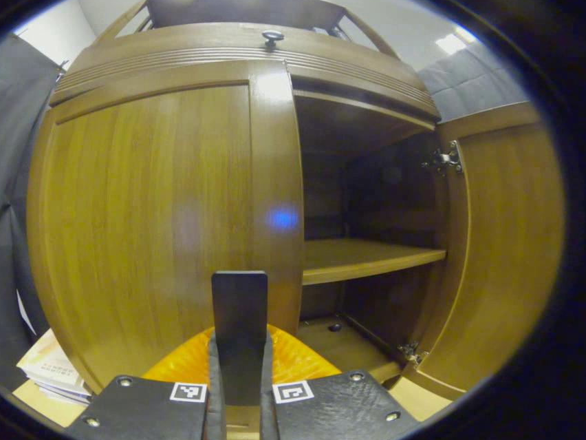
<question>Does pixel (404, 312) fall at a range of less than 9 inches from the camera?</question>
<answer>No.</answer>
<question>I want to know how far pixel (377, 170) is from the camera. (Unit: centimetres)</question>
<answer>It's 49.6 centimetres away.</answer>
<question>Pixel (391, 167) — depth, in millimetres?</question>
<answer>It's about 448 millimetres away.</answer>
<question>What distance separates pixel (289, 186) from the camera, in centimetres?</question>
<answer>I'd estimate 17.1 centimetres.</answer>
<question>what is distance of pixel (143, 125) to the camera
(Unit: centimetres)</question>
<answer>Looks like 14.4 centimetres.</answer>
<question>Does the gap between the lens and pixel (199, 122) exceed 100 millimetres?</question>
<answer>Yes.</answer>
